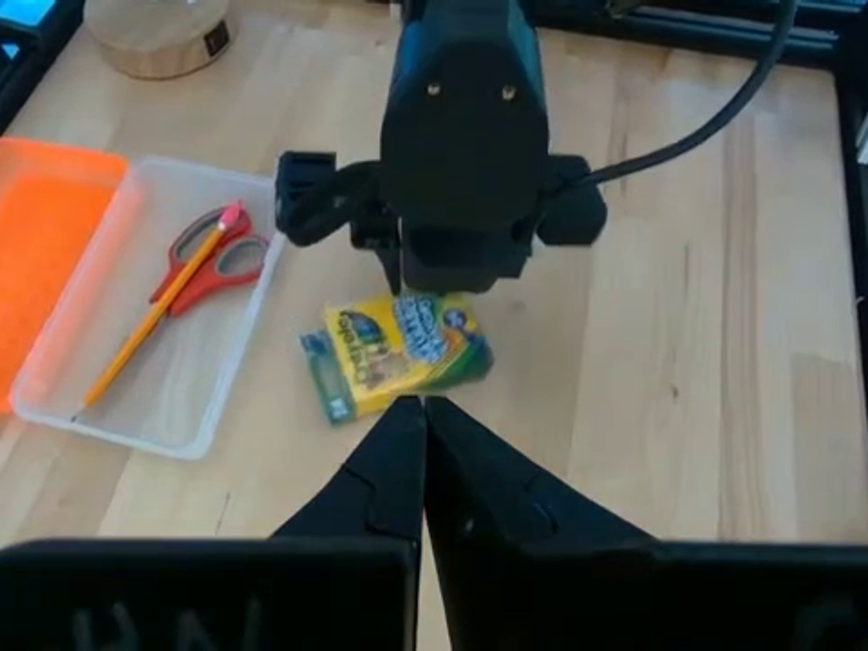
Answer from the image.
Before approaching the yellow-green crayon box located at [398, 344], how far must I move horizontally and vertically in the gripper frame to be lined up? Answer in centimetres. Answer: You'd move 1.2 cm right and 9.3 cm down.
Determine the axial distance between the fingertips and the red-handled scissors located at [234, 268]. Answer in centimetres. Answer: I'd say 33.8 cm.
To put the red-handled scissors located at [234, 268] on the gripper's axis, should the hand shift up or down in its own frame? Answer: Move down.
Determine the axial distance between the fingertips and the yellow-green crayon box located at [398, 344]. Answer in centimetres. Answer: I'd say 28.4 cm.
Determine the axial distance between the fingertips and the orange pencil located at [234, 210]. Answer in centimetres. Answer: I'd say 36.9 cm.
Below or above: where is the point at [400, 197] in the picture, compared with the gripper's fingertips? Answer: The point at [400, 197] appears above the gripper's fingertips in the picture.
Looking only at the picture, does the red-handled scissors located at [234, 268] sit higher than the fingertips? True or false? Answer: True.
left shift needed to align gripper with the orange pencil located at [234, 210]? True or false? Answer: true
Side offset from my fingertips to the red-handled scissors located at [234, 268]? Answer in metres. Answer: My estimate is 0.111 m left.
